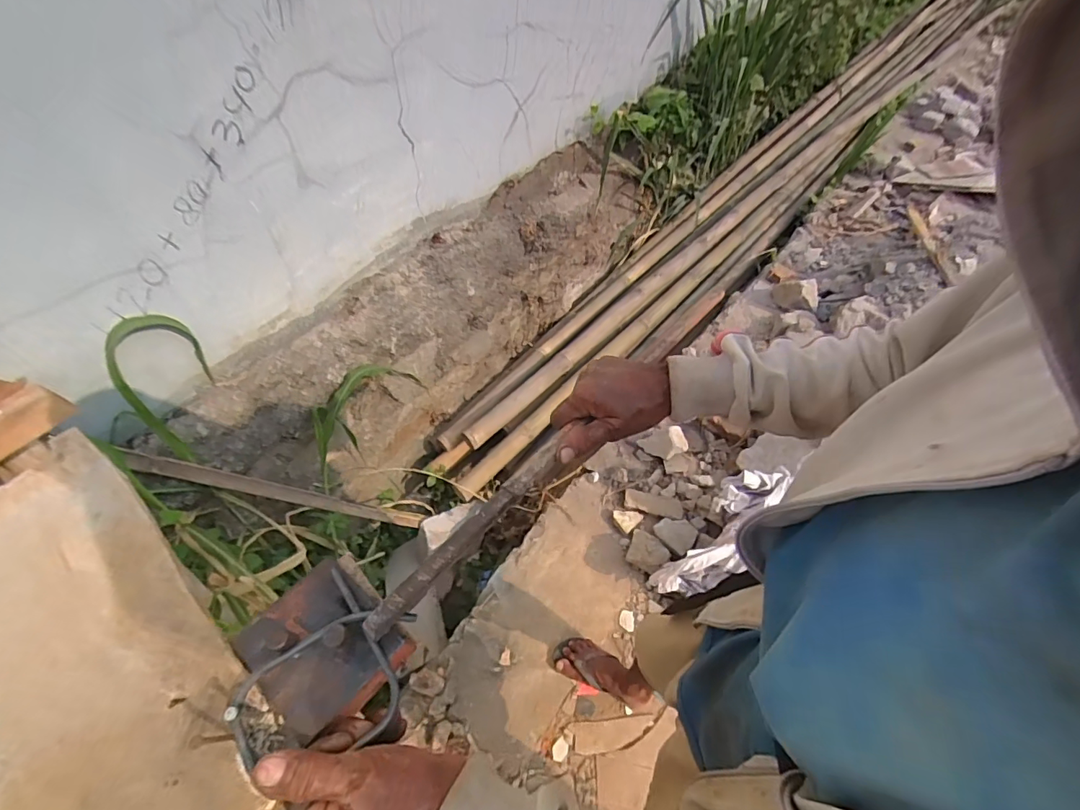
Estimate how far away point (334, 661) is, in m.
0.340
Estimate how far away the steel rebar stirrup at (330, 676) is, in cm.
34.3
